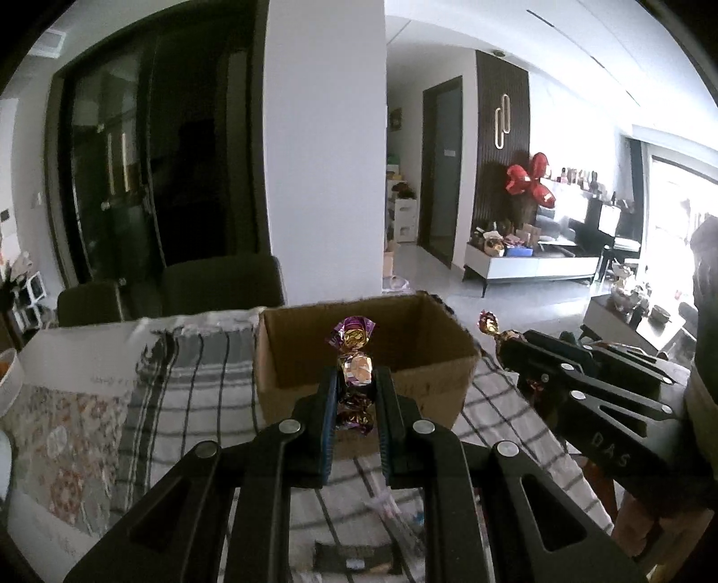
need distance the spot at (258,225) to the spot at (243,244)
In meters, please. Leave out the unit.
0.23
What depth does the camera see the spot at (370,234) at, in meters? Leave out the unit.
1.42
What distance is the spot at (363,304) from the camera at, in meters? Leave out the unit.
0.37
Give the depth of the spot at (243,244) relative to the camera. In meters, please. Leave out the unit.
1.43
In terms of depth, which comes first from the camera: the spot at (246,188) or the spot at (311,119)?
spot at (311,119)
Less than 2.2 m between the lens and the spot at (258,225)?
yes
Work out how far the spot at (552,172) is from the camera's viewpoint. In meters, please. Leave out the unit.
2.12
